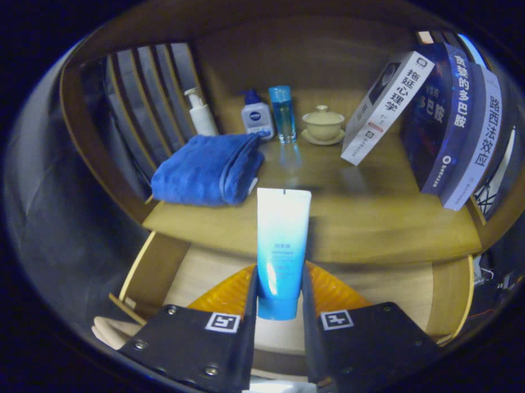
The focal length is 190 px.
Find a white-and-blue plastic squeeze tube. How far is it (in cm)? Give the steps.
Location: (282, 251)
Endpoints: (257, 254), (305, 254)
Size in pixels = 305 − 257 = 48 px
Physical size ≈ 3.3 cm
Distance from the camera = focal length × physical size / size in pixels = 190 × 3.3 / 48 = 13.1 cm
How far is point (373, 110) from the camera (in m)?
0.22
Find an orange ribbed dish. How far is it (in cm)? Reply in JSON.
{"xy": [230, 294], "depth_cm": 8.8}
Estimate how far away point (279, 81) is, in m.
0.34
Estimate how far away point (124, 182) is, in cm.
21.4
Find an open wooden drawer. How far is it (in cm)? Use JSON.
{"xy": [157, 268], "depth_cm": 25.7}
